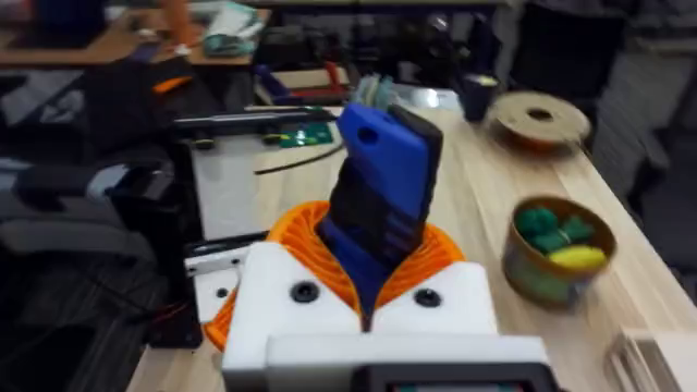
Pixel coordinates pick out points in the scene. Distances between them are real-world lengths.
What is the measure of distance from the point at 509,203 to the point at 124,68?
1.13 meters

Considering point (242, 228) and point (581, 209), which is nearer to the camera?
point (242, 228)

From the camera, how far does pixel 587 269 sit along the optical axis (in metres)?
0.53

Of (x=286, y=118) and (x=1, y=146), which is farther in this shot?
(x=1, y=146)

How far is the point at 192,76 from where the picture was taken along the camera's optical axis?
3.710 ft

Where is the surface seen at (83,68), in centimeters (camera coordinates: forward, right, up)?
(156.0, -105.9, 48.0)

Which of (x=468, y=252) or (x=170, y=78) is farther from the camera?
(x=170, y=78)

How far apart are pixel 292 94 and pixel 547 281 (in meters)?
1.00

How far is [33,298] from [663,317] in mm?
2091

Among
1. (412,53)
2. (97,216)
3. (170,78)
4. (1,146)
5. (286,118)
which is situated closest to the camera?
(286,118)

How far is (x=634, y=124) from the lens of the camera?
2.54 metres

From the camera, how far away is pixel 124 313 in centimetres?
160.8

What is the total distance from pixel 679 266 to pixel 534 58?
42.41 inches

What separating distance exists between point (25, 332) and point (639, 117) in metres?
3.48

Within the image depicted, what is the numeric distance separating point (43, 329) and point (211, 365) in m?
1.49

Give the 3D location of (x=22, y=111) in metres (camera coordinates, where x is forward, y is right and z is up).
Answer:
(2.606, -2.167, 0.515)

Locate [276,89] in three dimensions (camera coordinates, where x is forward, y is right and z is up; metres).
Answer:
(1.278, -0.247, 0.322)

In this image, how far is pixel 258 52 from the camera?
68.02 inches

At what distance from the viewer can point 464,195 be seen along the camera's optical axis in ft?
2.55

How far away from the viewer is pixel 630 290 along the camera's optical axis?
615 mm

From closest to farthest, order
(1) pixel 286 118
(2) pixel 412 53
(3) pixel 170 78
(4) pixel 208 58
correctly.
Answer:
(1) pixel 286 118 → (3) pixel 170 78 → (4) pixel 208 58 → (2) pixel 412 53

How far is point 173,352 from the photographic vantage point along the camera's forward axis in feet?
1.71

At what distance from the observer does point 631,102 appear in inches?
108.68
